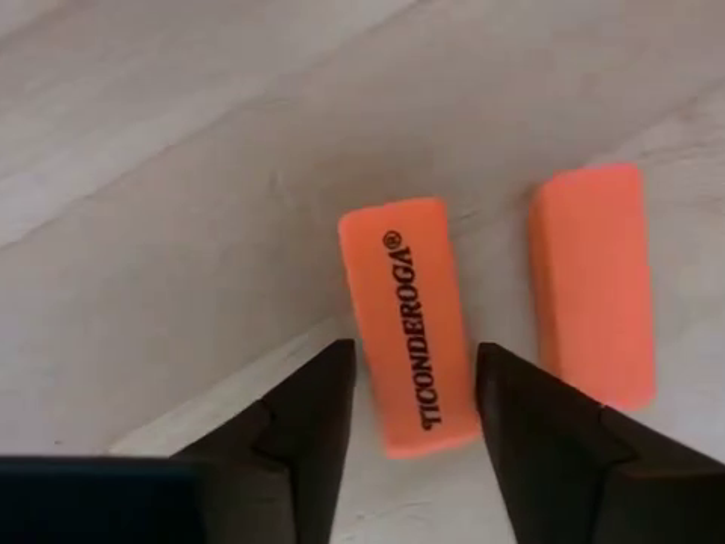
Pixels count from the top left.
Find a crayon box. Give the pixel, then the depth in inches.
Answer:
Crayon box not found
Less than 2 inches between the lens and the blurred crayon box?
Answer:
Blurred crayon box not visible
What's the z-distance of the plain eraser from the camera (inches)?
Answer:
4.0
